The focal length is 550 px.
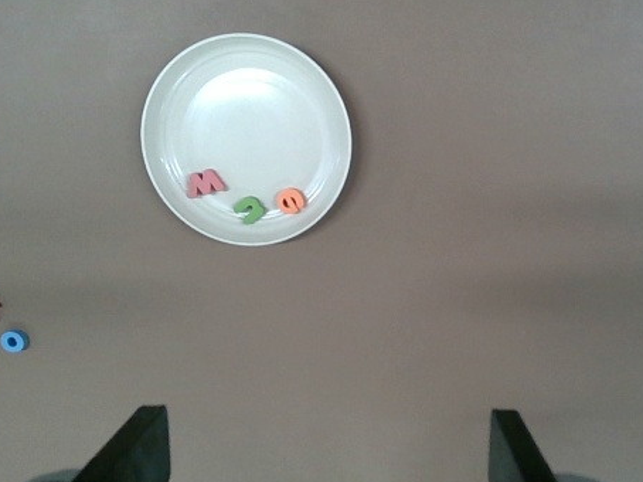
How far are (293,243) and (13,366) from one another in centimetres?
35.2

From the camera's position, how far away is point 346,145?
0.51m

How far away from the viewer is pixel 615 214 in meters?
0.52

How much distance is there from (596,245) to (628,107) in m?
0.14

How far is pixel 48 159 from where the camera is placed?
0.57m

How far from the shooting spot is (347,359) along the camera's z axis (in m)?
0.60

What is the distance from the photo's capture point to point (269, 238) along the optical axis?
549 millimetres

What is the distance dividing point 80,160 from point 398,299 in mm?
353

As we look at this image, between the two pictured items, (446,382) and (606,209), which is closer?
(606,209)

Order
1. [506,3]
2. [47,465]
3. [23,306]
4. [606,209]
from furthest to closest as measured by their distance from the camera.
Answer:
[47,465] > [23,306] > [606,209] > [506,3]

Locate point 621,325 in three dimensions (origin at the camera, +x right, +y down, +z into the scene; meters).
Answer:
(0.316, 0.089, 0.553)

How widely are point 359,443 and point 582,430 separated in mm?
251

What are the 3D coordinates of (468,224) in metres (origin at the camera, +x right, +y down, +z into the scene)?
(0.148, -0.016, 0.542)

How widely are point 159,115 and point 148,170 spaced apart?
53 mm

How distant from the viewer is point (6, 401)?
659 mm

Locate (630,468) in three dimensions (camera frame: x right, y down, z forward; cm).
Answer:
(35.2, 25.9, 59.9)

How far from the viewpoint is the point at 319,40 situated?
20.06 inches

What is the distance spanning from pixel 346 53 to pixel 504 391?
1.290 ft

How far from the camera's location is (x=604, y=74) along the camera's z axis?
488 mm

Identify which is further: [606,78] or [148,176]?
[148,176]

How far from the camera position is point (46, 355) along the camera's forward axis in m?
0.64

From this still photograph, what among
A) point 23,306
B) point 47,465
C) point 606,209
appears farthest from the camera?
point 47,465

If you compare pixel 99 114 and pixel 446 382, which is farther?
pixel 446 382
